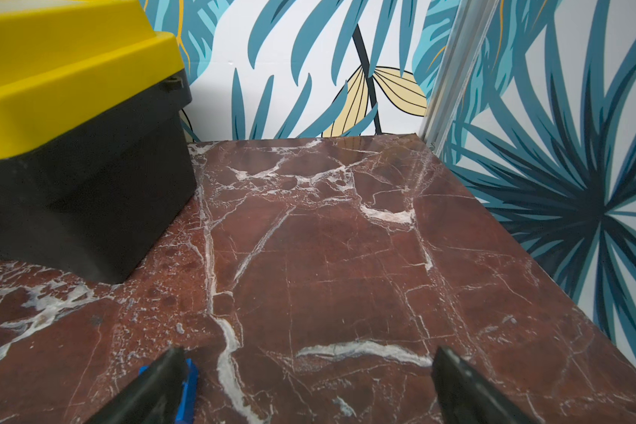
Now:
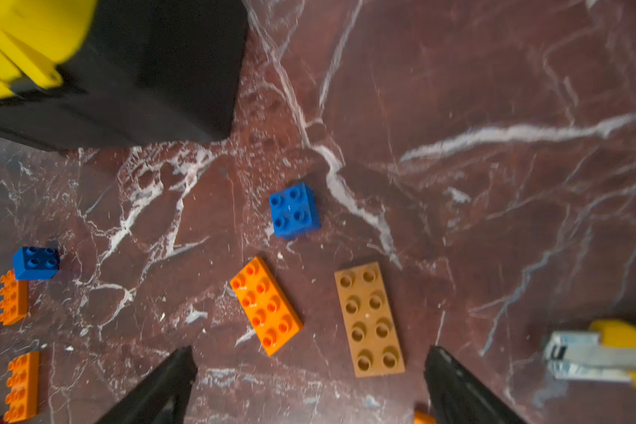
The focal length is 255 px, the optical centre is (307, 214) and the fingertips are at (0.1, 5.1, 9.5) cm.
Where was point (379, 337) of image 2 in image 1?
out of view
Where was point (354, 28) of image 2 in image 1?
[279, 229]
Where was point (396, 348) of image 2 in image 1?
out of view
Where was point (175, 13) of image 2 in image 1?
[130, 167]
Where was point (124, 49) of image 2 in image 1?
[58, 175]
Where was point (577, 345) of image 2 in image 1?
out of view
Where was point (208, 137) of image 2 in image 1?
[99, 276]
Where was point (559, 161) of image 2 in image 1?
[423, 387]
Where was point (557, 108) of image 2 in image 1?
[417, 336]
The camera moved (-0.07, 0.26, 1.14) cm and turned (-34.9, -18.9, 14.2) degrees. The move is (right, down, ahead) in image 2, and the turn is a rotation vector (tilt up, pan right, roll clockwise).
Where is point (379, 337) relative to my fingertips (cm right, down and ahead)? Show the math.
Match in image 1: out of view, so can't triangulate
Depth by eye ~ 16.2 cm
Right of the camera ~ 4.6 cm
Down from the camera ~ 7.3 cm
Offset = (right, down, depth) - fingertips = (4.6, 7.3, 16.2) - (0.1, 5.1, 9.5) = (4.5, 2.2, 6.7) cm
Between the fingers? no
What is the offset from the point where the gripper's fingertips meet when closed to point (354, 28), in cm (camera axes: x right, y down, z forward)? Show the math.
Match in image 1: (279, 229)
Lens distortion: small, but non-square pixels can throw off triangulation
Depth by eye ~ 22.7 cm
Right of the camera ~ 4.2 cm
Down from the camera ~ -15.4 cm
Offset = (right, down, depth) - fingertips = (4.2, -15.4, 22.7) - (0.1, 5.1, 9.5) = (4.1, -20.5, 13.2) cm
Between the fingers? no
